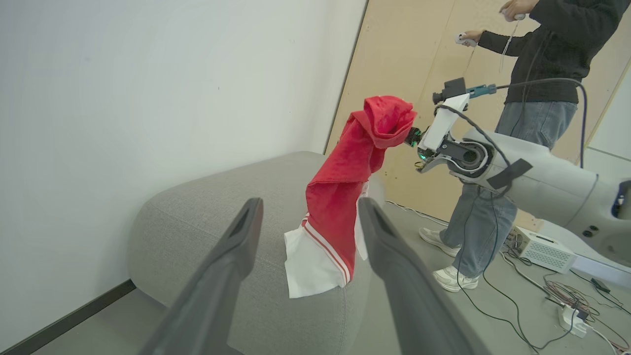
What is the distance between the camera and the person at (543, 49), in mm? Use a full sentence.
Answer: Measured from the camera, the person at (543, 49) is 788 mm away.
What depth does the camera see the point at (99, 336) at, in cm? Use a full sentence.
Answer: From the lens, the point at (99, 336) is about 53.0 cm away.
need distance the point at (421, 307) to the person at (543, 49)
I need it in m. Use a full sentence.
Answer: The 3D distance between the point at (421, 307) and the person at (543, 49) comes to 1.147 m.
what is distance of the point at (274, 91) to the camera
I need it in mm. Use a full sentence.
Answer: Relative to the camera, the point at (274, 91) sits at a depth of 954 mm.
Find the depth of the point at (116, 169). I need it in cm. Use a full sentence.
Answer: Relative to the camera, the point at (116, 169) sits at a depth of 50.2 cm.
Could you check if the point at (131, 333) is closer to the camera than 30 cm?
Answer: No
